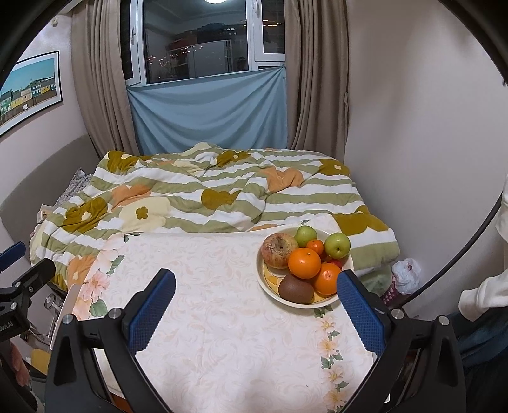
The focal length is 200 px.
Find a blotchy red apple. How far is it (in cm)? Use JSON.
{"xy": [279, 249], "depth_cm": 35.8}
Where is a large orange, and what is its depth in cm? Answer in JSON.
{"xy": [304, 262], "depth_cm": 31.3}
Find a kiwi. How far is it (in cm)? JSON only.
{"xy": [296, 289], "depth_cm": 30.9}
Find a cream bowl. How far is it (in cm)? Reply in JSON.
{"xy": [270, 287], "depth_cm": 35.2}
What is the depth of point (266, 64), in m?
1.139
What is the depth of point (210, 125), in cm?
143.8
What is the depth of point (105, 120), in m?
1.079
